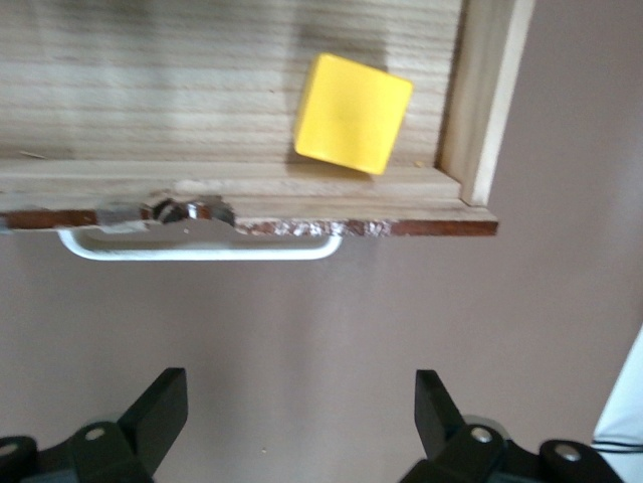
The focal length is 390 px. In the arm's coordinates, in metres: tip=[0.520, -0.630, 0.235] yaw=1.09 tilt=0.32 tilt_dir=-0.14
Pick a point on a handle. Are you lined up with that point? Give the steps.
Handle: pixel (299, 249)
Spot straight below the gripper: (286, 217)
Error right in the image ≈ 0.006 m
Error up in the image ≈ 0.026 m (measured in the arm's xy plane; from this camera angle, the point appears below the landing spot)
Image right, in the arm's axes = (cos(yaw), sin(yaw)) = (cos(1.09), sin(1.09)) = (0.462, 0.887)
Image up, in the arm's axes = (-sin(yaw), cos(yaw)) = (-0.887, 0.462)
Move = error right · image right + error up · image up = 0.006 · (0.462, 0.887) + 0.026 · (-0.887, 0.462) = (-0.020, 0.017) m
Goal = tip + move = (0.520, -0.630) + (-0.020, 0.017) = (0.500, -0.613) m
Distance to move = √((-0.020)² + 0.017²) = 0.026 m
Lined up (within 0.02 m)? 0.026 ≥ 0.02, so no
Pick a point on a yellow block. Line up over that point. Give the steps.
Yellow block: pixel (354, 105)
Spot straight below the gripper: (286, 217)
Error right in the image ≈ 0.036 m
Error up in the image ≈ 0.111 m
Image right, in the arm's axes = (cos(yaw), sin(yaw)) = (cos(1.09), sin(1.09)) = (0.462, 0.887)
Image up, in the arm's axes = (-sin(yaw), cos(yaw)) = (-0.887, 0.462)
Move = error right · image right + error up · image up = 0.036 · (0.462, 0.887) + 0.111 · (-0.887, 0.462) = (-0.082, 0.083) m
Goal = tip + move = (0.520, -0.630) + (-0.082, 0.083) = (0.438, -0.547) m
Distance to move = √((-0.082)² + 0.083²) = 0.117 m
Lined up before moving (within 0.02 m)? 0.117 ≥ 0.02, so no
